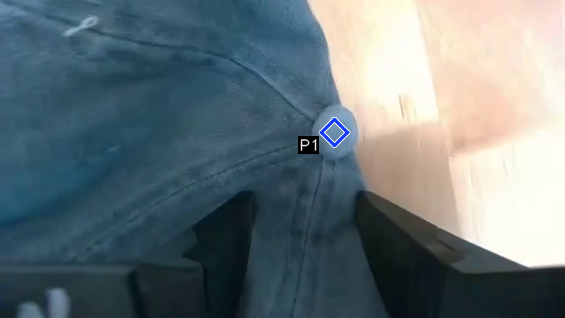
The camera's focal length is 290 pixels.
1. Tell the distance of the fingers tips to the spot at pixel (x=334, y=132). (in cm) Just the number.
3.1
